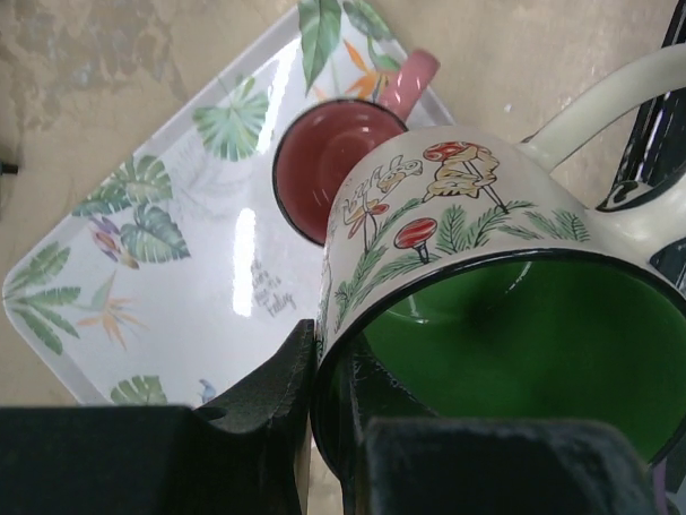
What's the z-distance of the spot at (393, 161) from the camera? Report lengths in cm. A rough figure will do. 15 centimeters
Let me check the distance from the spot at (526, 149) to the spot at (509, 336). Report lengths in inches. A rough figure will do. 3 inches
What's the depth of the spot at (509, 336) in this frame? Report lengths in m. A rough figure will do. 0.19 meters
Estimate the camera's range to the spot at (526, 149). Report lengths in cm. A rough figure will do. 14 centimeters
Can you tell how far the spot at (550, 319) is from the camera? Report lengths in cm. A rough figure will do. 17 centimeters
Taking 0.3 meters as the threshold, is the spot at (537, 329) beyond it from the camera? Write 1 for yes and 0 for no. 0
